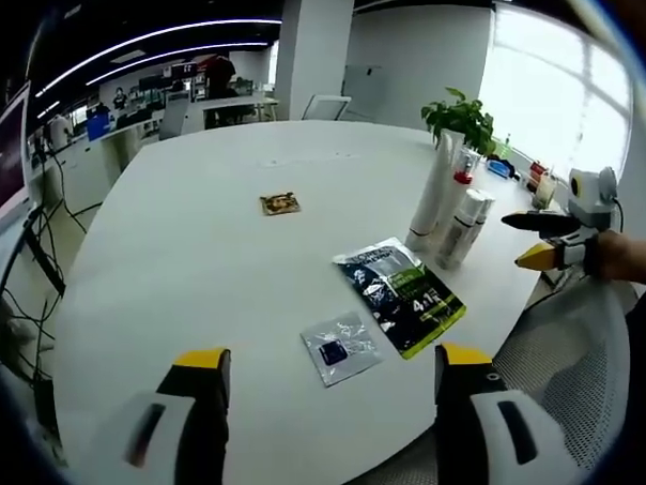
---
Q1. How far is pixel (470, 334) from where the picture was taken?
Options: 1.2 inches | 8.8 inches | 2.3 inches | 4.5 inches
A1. 8.8 inches

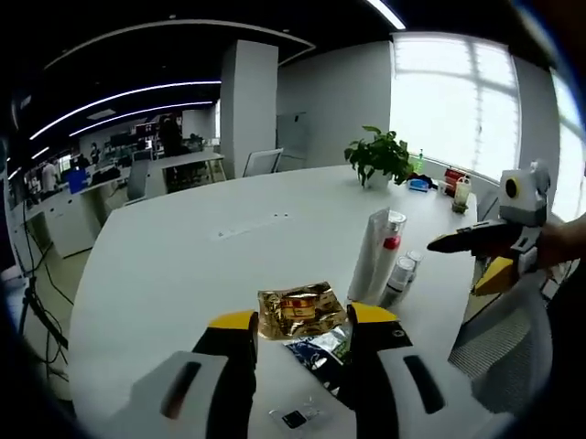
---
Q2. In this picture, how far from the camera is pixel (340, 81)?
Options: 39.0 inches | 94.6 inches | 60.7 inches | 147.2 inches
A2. 94.6 inches

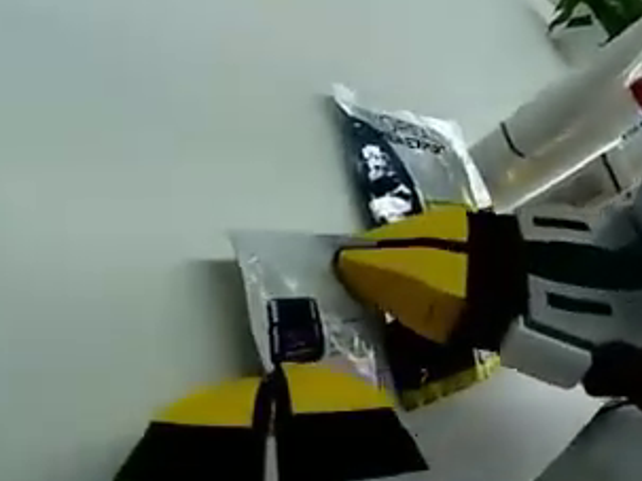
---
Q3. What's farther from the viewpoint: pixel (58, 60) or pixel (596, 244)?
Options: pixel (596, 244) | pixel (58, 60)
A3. pixel (596, 244)

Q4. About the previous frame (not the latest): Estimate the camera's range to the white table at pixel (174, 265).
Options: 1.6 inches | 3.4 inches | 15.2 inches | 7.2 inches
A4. 15.2 inches

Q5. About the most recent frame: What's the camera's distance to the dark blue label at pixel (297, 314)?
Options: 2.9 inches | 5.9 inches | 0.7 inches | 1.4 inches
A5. 5.9 inches

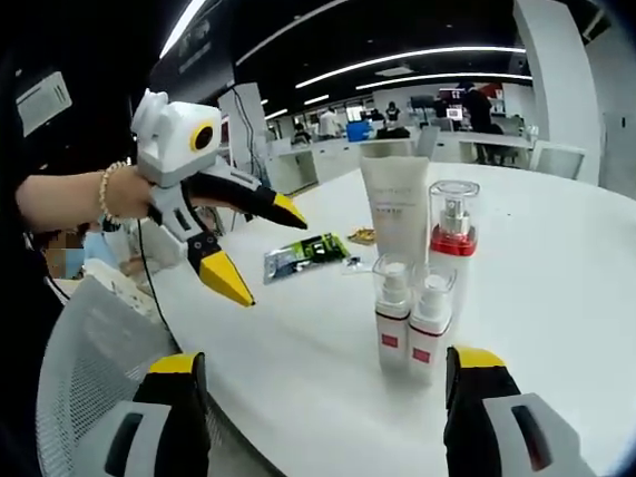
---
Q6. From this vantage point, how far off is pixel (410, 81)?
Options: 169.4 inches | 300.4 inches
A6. 169.4 inches

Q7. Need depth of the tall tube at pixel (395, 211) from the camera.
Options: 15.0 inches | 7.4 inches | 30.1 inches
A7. 7.4 inches

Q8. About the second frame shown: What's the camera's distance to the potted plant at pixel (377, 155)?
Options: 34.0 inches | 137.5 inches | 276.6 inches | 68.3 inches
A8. 34.0 inches

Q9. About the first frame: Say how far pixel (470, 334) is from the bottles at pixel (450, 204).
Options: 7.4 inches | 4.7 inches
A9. 7.4 inches

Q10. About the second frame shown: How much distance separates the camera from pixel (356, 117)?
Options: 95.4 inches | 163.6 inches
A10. 95.4 inches

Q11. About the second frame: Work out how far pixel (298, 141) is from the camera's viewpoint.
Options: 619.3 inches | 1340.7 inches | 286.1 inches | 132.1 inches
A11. 132.1 inches

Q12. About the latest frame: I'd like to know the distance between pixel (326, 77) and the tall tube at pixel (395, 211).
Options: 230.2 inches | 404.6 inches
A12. 230.2 inches

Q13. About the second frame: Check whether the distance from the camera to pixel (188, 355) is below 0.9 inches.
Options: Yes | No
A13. No

